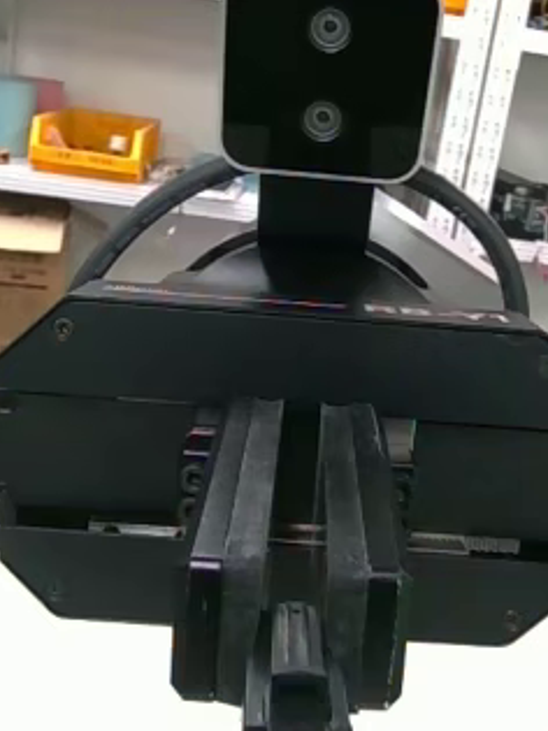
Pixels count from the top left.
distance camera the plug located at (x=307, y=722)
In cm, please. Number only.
10.4
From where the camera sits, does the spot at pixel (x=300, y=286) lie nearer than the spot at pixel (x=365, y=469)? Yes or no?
no
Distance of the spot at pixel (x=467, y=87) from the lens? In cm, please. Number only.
257.7
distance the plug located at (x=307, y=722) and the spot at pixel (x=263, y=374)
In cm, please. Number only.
8.0
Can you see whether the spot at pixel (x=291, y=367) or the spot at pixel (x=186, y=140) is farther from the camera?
spot at pixel (x=186, y=140)
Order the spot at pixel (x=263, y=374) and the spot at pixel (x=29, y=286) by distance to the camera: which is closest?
spot at pixel (x=263, y=374)
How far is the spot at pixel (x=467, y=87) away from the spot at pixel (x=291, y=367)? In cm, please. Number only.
259.5
